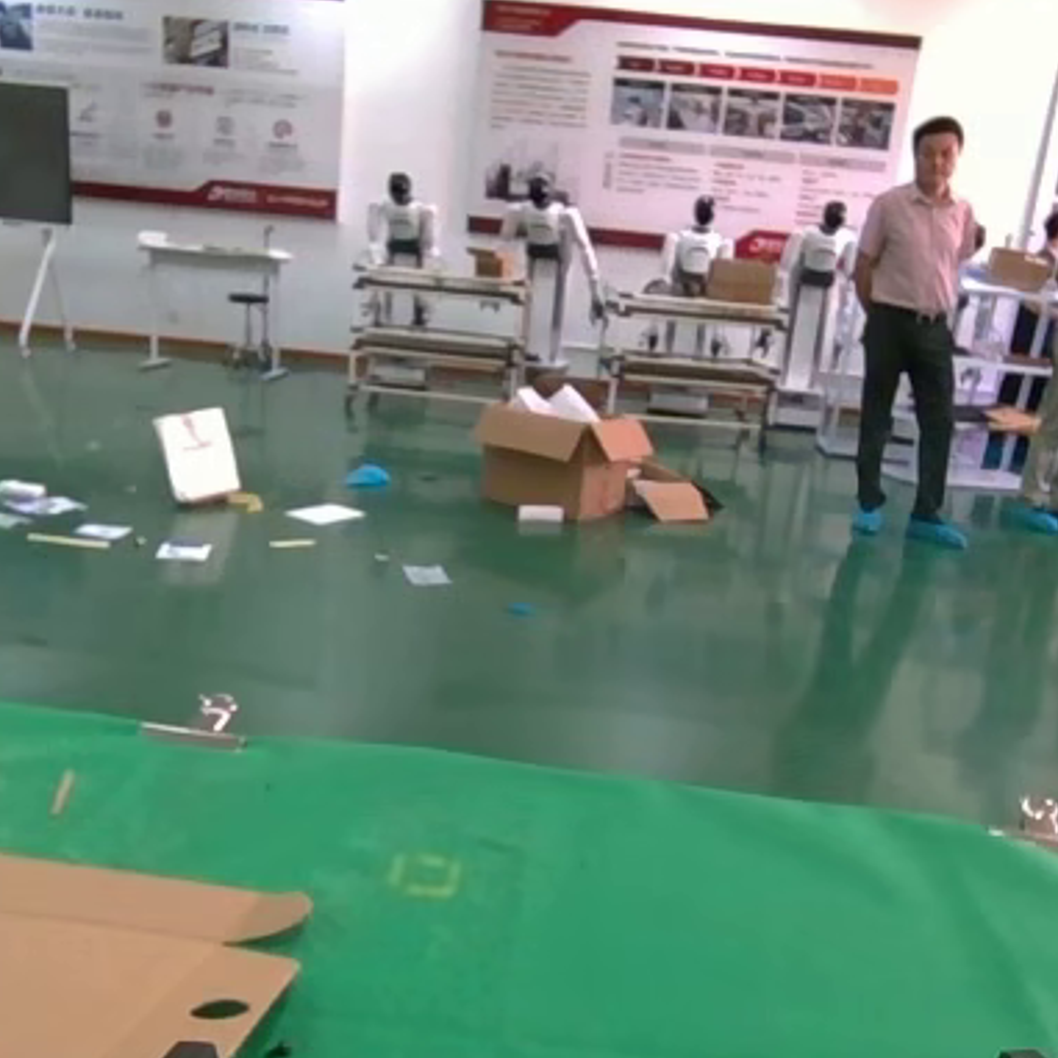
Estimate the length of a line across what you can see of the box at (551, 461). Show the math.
True span: about 58.5 cm
Edges: (484, 454), (627, 471)
Span in the image = sqrt((627 - 484)^2 + (471 - 454)^2) = 144 px
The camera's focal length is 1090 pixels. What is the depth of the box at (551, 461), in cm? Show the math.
Distance from the camera = focal length * true span / span in the image = 1090 * 58.5 / 144 = 442.8 cm
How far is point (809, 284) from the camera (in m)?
5.868
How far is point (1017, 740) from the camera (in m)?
2.809
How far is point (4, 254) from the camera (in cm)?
617.8
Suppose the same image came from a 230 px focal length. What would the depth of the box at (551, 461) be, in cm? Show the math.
Distance from the camera = focal length * true span / span in the image = 230 * 58.5 / 144 = 93.4 cm
